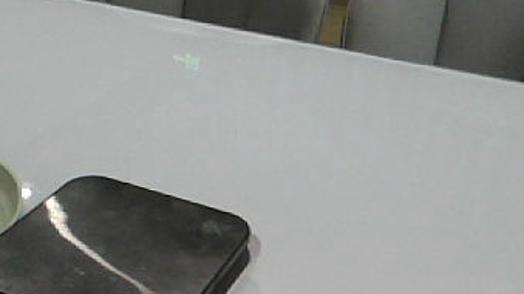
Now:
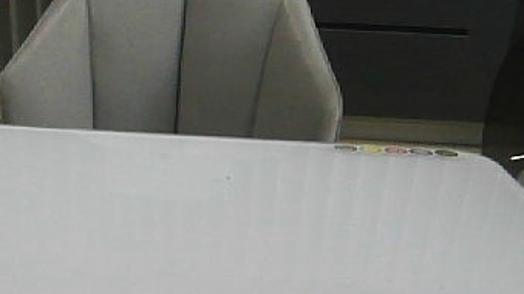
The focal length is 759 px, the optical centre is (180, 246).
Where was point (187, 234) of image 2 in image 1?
out of view
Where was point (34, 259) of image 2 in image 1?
[369, 207]
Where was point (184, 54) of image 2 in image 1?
out of view
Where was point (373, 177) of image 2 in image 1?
out of view
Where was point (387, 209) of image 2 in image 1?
out of view
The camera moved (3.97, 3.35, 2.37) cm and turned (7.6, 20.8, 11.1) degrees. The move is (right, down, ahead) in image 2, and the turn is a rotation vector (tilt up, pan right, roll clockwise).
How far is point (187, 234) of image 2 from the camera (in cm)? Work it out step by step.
Match in image 1: out of view, so can't triangulate
Depth by eye ≈ 64.2 cm
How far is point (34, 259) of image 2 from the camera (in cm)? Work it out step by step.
Match in image 1: (369, 207)
Lens distortion: small
Corrected for the turn = (369, 207) rotated by (-7.6, -20.8, -11.1) degrees = (90, 300)
Shift in x = 90 - 34 = 56 px
Pixels from centre = 90 - 180 = -90 px
Depth = (focal length * move right - pixels from centre * move ahead) / shift = (759 * 3.97 - (-90) * 2.37) / 56 = (3013.23 - (-213.3)) / 56 = 3226.53 / 56 = 57.6 cm
